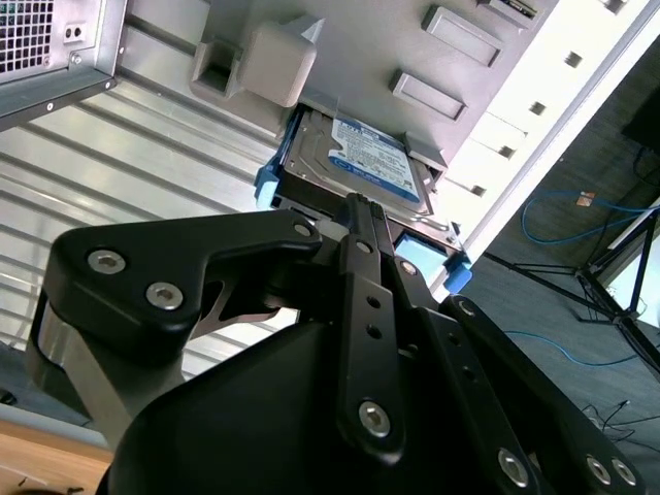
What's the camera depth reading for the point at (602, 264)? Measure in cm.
121.7 centimeters
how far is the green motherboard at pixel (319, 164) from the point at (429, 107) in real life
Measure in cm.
This photo doesn't show any green motherboard.
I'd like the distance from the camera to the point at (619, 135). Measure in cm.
112.1 centimeters
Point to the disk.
(362, 165)
